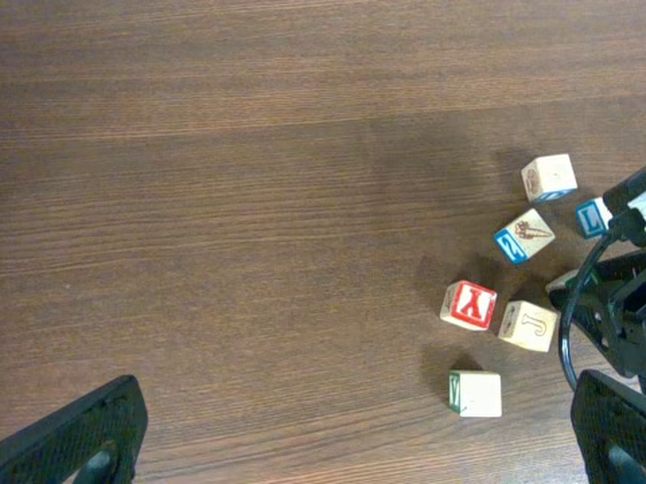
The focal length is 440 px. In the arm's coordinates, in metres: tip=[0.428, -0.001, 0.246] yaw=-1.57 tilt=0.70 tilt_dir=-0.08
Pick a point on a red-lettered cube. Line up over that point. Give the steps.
Red-lettered cube: at (470, 300)
Spot straight below the gripper: (337, 362)
Error right in the image ≈ 0.099 m
Error up in the image ≈ 0.048 m
Image right, in the arm's axes = (cos(yaw), sin(yaw)) = (cos(-1.57), sin(-1.57)) = (0.001, -1.000)
Image up, in the arm's axes = (-sin(yaw), cos(yaw)) = (1.000, 0.001)
Move = error right × image right + error up × image up = 0.099 × (0.001, -1.000) + 0.048 × (1.000, 0.001) = (0.048, -0.099) m
Target = tip + move = (0.428, -0.001) + (0.048, -0.099) = (0.476, -0.100) m
Length of the move = √(0.048² + (-0.099)²) = 0.110 m
Lined up before the move (within 0.02 m)? 0.110 ≥ 0.02, so no
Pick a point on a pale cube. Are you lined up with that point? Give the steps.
Pale cube: at (475, 385)
Spot straight below the gripper: (337, 362)
Error right in the image ≈ 0.101 m
Error up in the image ≈ -0.014 m
Image right, in the arm's axes = (cos(yaw), sin(yaw)) = (cos(-1.57), sin(-1.57)) = (0.001, -1.000)
Image up, in the arm's axes = (-sin(yaw), cos(yaw)) = (1.000, 0.001)
Move = error right × image right + error up × image up = 0.101 × (0.001, -1.000) + (-0.014) × (1.000, 0.001) = (-0.014, -0.101) m
Target = tip + move = (0.428, -0.001) + (-0.014, -0.101) = (0.414, -0.102) m
Length of the move = √((-0.014)² + (-0.101)²) = 0.102 m
Lined up (within 0.02 m)? 0.102 ≥ 0.02, so no
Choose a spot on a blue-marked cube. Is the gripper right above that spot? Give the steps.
Blue-marked cube: at (592, 213)
Spot straight below the gripper: (337, 362)
Error right in the image ≈ 0.210 m
Error up in the image ≈ 0.123 m
Image right, in the arm's axes = (cos(yaw), sin(yaw)) = (cos(-1.57), sin(-1.57)) = (0.001, -1.000)
Image up, in the arm's axes = (-sin(yaw), cos(yaw)) = (1.000, 0.001)
Move = error right × image right + error up × image up = 0.210 × (0.001, -1.000) + 0.123 × (1.000, 0.001) = (0.123, -0.210) m
Target = tip + move = (0.428, -0.001) + (0.123, -0.210) = (0.551, -0.211) m
Length of the move = √(0.123² + (-0.210)²) = 0.243 m
Lined up (within 0.02 m)? 0.243 ≥ 0.02, so no
